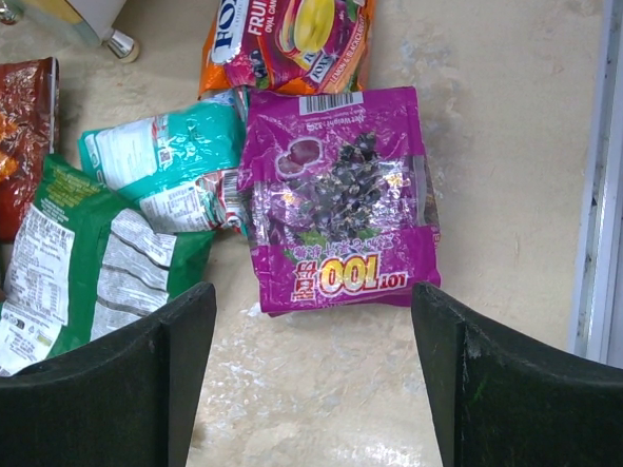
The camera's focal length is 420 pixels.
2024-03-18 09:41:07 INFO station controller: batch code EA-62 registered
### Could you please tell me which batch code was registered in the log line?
The registered batch code was EA-62.

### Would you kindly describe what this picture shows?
Several colourful snack and candy packets lie on a pale, worn surface, seen from above between two black gripper fingers.

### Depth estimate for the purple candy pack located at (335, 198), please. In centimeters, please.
30.0 centimeters.

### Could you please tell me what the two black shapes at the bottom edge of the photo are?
Gripper fingers

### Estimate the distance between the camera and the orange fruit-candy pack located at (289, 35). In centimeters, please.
34.4 centimeters.

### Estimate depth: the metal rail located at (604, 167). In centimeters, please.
33.4 centimeters.

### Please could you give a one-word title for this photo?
Packets

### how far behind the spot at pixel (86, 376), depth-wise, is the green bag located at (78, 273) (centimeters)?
27.1 centimeters.

